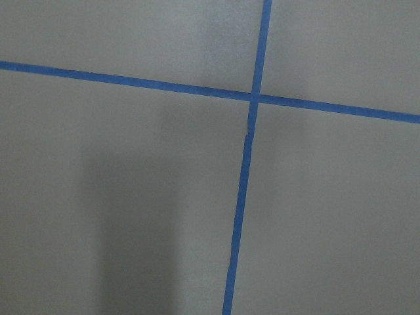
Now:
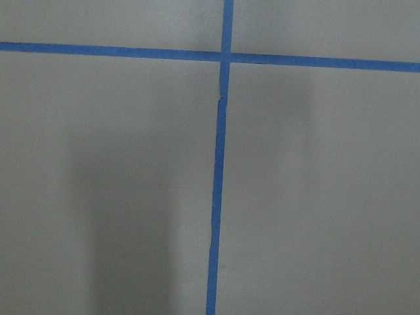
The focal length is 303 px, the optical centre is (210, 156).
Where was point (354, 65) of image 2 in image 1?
[368, 114]
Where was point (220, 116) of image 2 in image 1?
[246, 149]
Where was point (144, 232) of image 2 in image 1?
[168, 250]
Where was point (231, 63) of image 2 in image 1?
[259, 103]
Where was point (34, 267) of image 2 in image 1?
[63, 275]
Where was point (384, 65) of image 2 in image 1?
[394, 115]
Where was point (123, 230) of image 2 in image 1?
[150, 246]
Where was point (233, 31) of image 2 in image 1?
[263, 76]
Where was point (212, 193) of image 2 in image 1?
[234, 218]
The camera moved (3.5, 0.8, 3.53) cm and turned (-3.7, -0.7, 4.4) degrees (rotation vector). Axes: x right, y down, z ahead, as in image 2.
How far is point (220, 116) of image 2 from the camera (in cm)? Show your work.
Match in image 1: (246, 149)
Lens distortion: small
With the camera's turn undone = (246, 149) rotated by (3.7, 0.7, -4.4) degrees = (249, 126)
Shift in x = 249 - 220 = 29 px
Pixels from centre = 249 - 210 = 39 px
Depth = (focal length * move right - pixels from centre * move ahead) / shift = (303 * 3.5 - 39 * 3.53) / 29 = (1060.5 - 137.67) / 29 = 922.83 / 29 = 31.8 cm
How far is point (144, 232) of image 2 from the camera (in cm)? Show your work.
Match in image 1: (168, 250)
Lens distortion: small
With the camera's turn undone = (168, 250) rotated by (3.7, 0.7, -4.4) degrees = (179, 232)
Shift in x = 179 - 144 = 35 px
Pixels from centre = 179 - 210 = -31 px
Depth = (focal length * move right - pixels from centre * move ahead) / shift = (303 * 3.5 - (-31) * 3.53) / 35 = (1060.5 - (-109.43)) / 35 = 1169.93 / 35 = 33.4 cm
